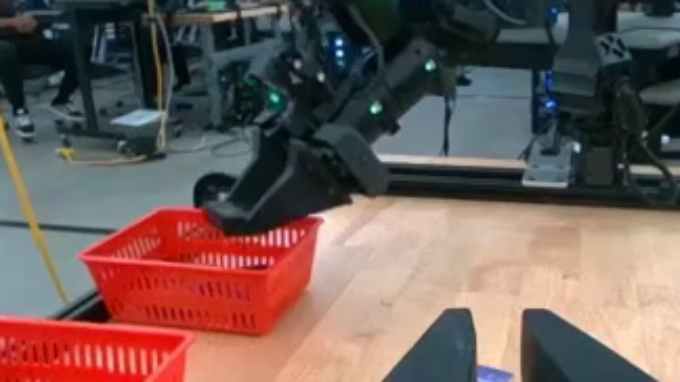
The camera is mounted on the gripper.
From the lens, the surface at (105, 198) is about 345.2 cm away.
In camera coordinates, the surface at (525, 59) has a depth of 113.1 cm.
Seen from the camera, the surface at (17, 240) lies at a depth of 301.3 cm.
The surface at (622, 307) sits 49.7 cm from the camera.
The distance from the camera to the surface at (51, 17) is 419.8 cm.
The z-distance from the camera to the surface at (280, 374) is 45.0 cm.
